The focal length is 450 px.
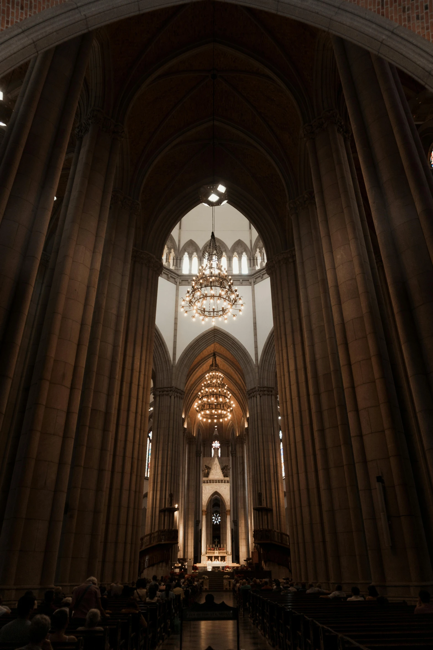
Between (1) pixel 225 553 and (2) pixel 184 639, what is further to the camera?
(1) pixel 225 553

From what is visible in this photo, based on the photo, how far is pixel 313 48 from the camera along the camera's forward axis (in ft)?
47.8

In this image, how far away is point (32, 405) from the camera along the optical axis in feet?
29.7

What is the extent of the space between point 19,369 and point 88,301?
7697 millimetres

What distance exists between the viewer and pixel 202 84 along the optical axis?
59.9ft

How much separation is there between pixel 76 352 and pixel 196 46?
1260 centimetres

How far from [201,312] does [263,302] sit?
10360 mm

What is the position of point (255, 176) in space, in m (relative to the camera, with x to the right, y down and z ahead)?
(1.83, -6.99, 21.14)

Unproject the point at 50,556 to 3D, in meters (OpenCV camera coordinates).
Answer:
(-3.13, 4.35, 8.43)

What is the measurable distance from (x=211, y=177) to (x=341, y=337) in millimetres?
14274

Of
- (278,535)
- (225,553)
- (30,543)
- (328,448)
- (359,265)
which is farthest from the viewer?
(225,553)

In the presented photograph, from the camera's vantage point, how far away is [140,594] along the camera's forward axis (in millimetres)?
8664

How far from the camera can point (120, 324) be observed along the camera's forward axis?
13.7 metres

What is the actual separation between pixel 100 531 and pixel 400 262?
30.6ft

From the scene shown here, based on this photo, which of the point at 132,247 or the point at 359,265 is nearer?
the point at 359,265

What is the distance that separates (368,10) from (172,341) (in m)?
27.0

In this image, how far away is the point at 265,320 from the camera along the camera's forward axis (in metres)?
32.2

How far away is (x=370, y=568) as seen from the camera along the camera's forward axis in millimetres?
9203

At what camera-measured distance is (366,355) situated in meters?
9.67

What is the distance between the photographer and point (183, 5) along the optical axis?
15211 millimetres

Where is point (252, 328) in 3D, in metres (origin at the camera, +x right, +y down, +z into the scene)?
(2.64, 0.27, 32.66)

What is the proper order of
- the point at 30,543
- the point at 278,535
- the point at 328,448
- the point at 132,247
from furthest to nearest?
the point at 278,535
the point at 132,247
the point at 328,448
the point at 30,543

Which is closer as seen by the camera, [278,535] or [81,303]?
[81,303]
